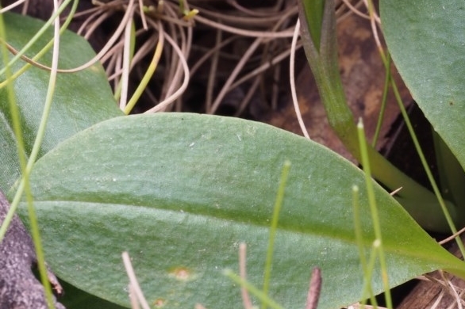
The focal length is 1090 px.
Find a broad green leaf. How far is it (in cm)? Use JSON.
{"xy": [211, 215], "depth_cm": 13.5}
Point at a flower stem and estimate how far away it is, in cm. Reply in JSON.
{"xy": [335, 93], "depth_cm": 15.1}
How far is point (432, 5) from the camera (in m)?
0.149
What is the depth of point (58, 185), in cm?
13.5
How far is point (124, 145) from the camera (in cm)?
13.6
